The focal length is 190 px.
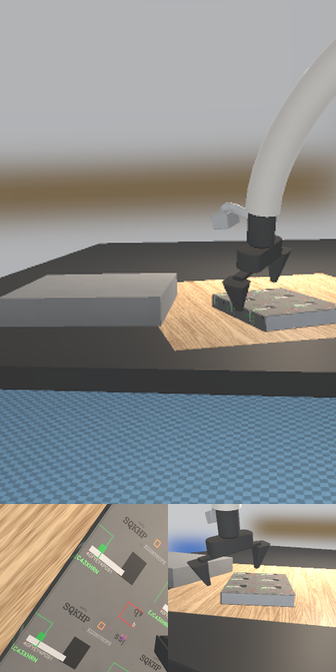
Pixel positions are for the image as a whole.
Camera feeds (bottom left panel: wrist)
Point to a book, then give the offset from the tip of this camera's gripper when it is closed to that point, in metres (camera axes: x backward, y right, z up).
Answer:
[128,593], offset (-0.030, 0.045, 0.027)

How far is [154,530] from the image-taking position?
137mm

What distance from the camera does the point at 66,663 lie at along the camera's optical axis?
0.129 m

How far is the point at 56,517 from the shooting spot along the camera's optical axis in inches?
5.55

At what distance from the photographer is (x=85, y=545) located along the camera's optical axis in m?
0.125

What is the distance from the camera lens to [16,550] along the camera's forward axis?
0.136 meters

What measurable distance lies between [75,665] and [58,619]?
0.112 feet

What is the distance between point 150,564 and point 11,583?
0.100 metres

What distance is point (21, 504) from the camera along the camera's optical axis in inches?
5.26

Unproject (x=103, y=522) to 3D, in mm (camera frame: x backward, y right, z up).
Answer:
(-127, 12, 43)

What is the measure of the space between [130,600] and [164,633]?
0.128 feet

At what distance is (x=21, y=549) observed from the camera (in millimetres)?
136

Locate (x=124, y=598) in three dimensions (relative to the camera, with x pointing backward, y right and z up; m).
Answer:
(-0.136, 0.028, -0.007)

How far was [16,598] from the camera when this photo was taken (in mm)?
139

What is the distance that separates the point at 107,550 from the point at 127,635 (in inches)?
2.43
